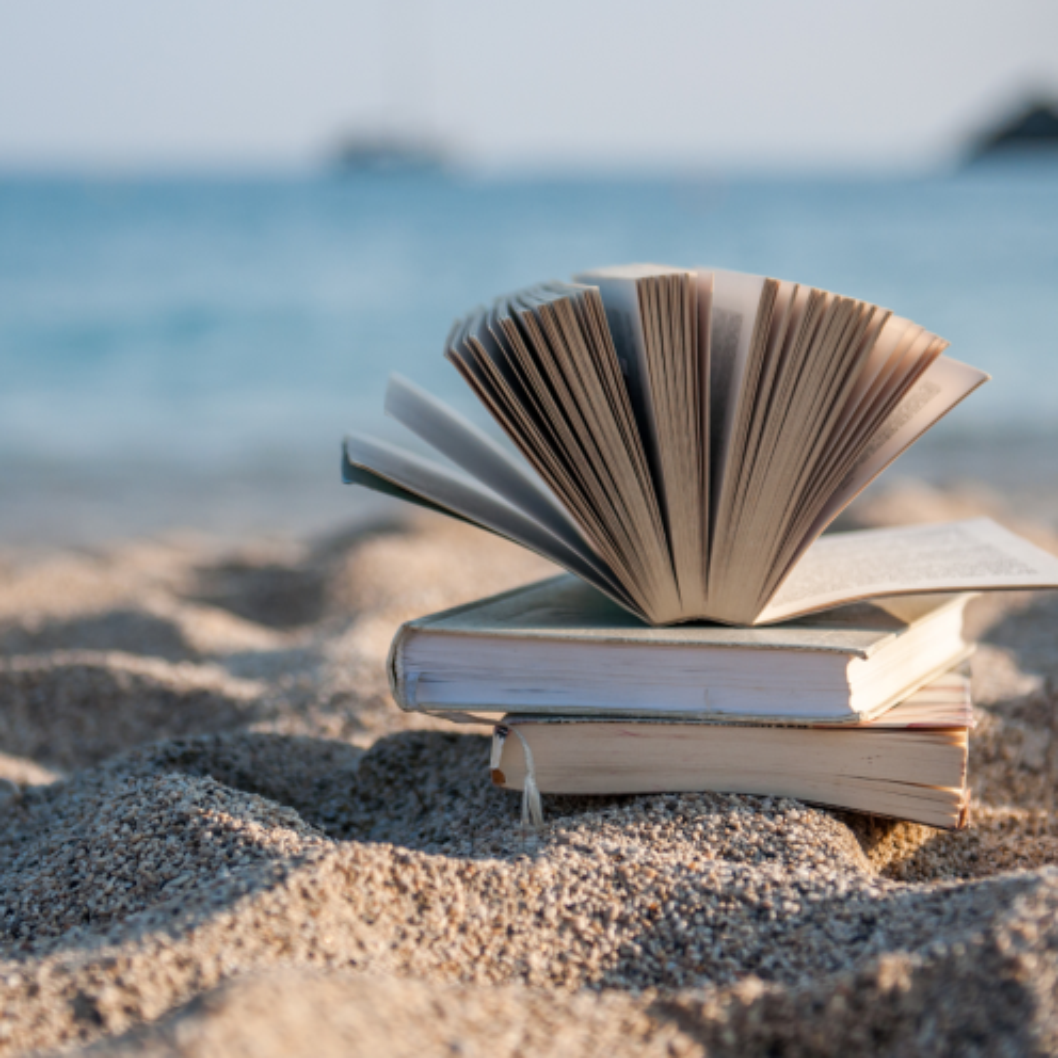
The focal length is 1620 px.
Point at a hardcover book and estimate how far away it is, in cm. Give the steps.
Location: (672, 662)
Endpoints: (391, 658), (967, 653)
Apparent span = √((967 − 391)² + (658 − 653)²) = 576 px
Actual span ≈ 16.7 cm
Distance from the camera = focal length × actual span ÷ apparent span = 1620 × 16.7 ÷ 576 = 47.0 cm
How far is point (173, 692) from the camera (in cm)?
65.7
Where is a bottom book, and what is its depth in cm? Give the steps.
Location: (762, 756)
Endpoints: (493, 756), (963, 760)
Apparent span = √((963 − 493)² + (760 − 756)²) = 470 px
Actual span ≈ 13.6 cm
Distance from the camera = focal length × actual span ÷ apparent span = 1620 × 13.6 ÷ 470 = 46.9 cm
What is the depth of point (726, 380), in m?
0.459
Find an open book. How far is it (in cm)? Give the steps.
Location: (677, 431)
Endpoints: (350, 438), (984, 380)
Apparent span = √((984 − 350)² + (438 − 380)²) = 637 px
Actual span ≈ 17.9 cm
Distance from the camera = focal length × actual span ÷ apparent span = 1620 × 17.9 ÷ 637 = 45.5 cm
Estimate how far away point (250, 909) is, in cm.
39.4
